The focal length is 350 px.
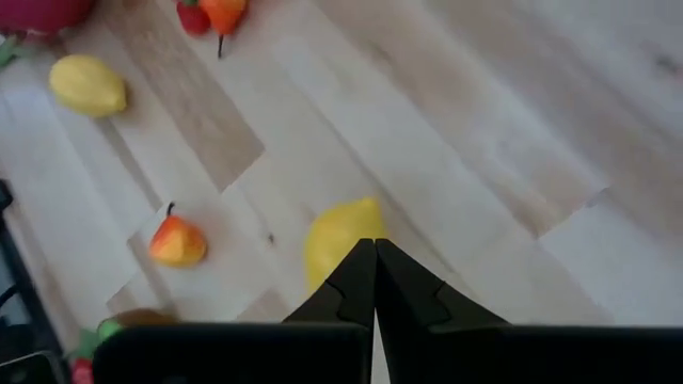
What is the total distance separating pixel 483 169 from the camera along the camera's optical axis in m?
0.191

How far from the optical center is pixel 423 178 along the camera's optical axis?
0.201 metres

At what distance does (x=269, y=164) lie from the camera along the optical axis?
0.232 meters

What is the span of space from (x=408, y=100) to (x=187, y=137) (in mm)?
161

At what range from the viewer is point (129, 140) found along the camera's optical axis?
0.891 feet

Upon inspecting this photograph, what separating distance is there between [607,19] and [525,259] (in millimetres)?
132

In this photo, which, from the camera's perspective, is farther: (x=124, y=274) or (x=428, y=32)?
(x=124, y=274)

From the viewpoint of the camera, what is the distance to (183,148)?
0.838ft

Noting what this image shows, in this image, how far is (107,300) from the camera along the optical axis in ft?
0.864

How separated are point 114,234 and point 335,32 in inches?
8.81

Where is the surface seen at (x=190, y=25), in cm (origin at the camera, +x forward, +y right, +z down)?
(25.2, -11.0, -12.3)

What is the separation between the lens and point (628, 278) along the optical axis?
0.547 ft

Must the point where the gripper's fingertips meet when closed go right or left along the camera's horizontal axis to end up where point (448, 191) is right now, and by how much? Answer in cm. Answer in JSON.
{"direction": "right", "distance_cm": 5.0}

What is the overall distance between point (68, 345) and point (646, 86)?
1.368 feet

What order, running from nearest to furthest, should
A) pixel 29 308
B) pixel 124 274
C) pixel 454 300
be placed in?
pixel 454 300 → pixel 124 274 → pixel 29 308

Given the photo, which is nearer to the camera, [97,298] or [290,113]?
[290,113]

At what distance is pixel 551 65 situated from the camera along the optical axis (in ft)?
0.610

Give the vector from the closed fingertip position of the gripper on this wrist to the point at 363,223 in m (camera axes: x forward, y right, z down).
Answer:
(0.067, 0.000, -0.003)

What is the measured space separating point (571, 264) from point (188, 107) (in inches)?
10.41

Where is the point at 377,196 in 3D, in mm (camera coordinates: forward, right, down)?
(208, 21, 2)

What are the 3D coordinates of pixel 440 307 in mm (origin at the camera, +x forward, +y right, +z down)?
(63, 18, 21)

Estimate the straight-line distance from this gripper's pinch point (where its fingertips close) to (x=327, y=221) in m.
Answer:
0.073

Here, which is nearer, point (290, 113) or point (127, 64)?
point (290, 113)

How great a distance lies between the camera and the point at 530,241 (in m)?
0.181

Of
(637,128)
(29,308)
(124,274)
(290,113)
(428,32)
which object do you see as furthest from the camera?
(29,308)

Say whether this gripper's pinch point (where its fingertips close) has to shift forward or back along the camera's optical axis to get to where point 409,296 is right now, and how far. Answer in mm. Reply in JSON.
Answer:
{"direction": "back", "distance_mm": 41}

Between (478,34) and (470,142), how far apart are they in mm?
63
